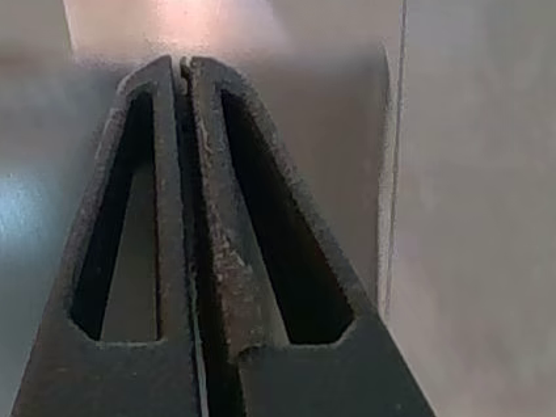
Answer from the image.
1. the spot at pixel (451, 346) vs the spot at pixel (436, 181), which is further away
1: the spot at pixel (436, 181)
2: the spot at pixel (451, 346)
1
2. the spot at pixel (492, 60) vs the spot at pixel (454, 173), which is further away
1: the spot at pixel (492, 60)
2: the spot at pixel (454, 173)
1
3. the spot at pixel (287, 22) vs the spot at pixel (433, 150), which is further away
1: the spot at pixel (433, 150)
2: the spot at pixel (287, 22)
2
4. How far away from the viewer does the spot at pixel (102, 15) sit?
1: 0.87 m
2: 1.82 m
2
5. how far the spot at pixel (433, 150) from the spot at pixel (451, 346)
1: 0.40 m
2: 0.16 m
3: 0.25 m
1
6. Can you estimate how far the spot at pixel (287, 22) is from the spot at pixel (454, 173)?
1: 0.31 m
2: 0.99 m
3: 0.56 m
3
